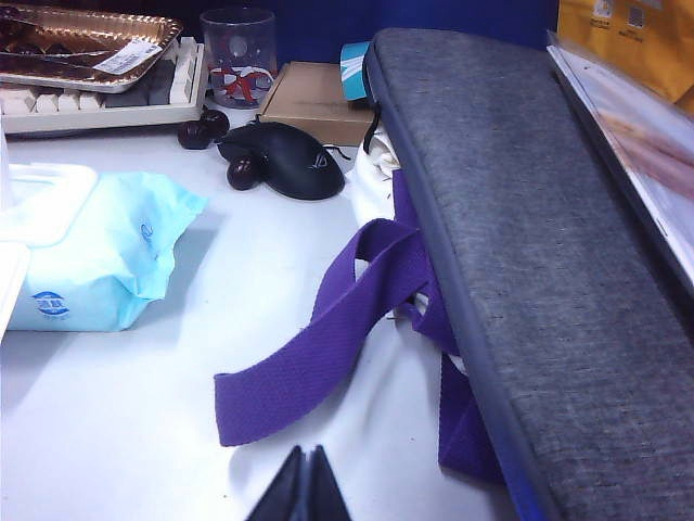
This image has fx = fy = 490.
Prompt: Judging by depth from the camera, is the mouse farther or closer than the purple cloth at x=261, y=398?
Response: Farther

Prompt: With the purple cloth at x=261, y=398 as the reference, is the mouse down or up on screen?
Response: Up

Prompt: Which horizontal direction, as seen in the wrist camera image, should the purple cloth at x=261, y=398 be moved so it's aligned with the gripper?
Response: Right

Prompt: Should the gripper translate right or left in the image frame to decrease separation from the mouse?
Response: Left

